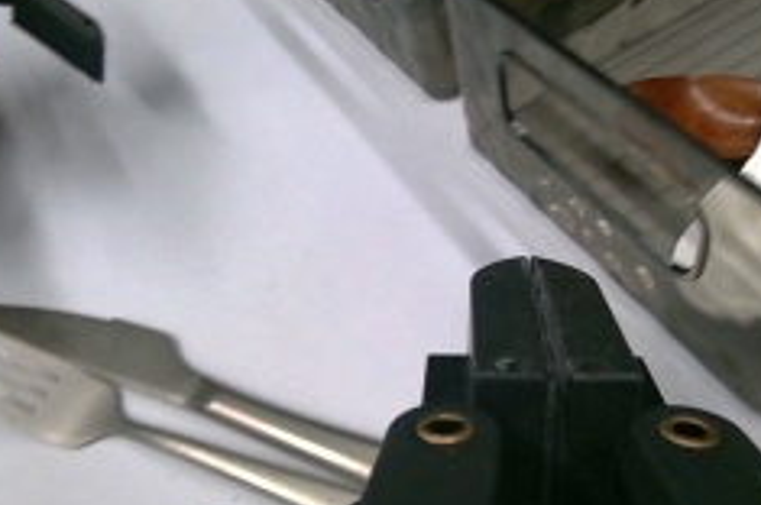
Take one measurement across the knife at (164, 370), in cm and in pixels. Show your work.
Real span ≈ 1.7 cm
Opposite edges: (154, 395), (175, 344)
Span in pixels = sqrt((175 - 154)^2 + (395 - 344)^2) = 55 px
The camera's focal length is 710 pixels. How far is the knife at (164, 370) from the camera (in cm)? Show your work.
Depth = focal length * real span / span in pixels = 710 * 1.7 / 55 = 21.9 cm
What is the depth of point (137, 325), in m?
0.237
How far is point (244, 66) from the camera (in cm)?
32.2
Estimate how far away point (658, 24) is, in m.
0.297
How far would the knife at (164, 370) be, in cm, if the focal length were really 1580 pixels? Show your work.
Depth = focal length * real span / span in pixels = 1580 * 1.7 / 55 = 48.8 cm
